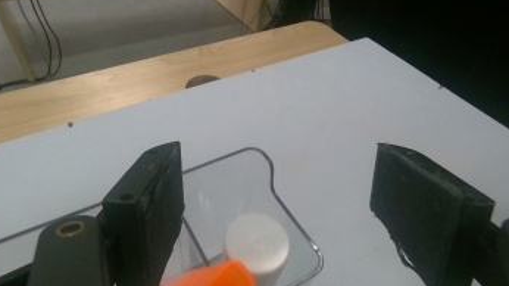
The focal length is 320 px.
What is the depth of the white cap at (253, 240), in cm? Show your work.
Actual span: about 2.7 cm
Edge pixels: (237, 218), (278, 274)
Apparent span = sqrt((278 - 237)^2 + (274 - 218)^2) = 69 px
Depth = focal length * actual span / apparent span = 320 * 2.7 / 69 = 12.5 cm
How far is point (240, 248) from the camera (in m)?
0.122
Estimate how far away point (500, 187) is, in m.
0.290
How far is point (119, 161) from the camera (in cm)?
26.7
